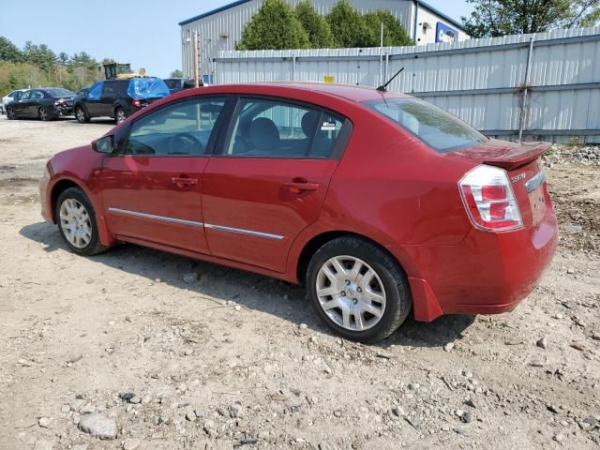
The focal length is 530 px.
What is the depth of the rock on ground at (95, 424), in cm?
266.8
